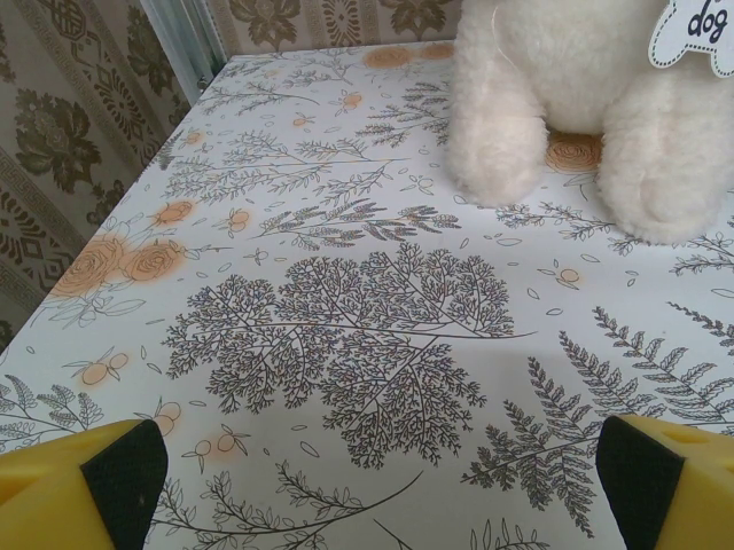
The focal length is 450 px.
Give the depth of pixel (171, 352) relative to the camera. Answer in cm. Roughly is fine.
20cm.

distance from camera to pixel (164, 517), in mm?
156mm.

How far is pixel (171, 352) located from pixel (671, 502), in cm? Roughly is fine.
19cm.

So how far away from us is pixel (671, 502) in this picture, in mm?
71mm.

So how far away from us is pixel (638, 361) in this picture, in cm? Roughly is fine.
17cm.

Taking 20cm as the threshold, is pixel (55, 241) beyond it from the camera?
Yes.

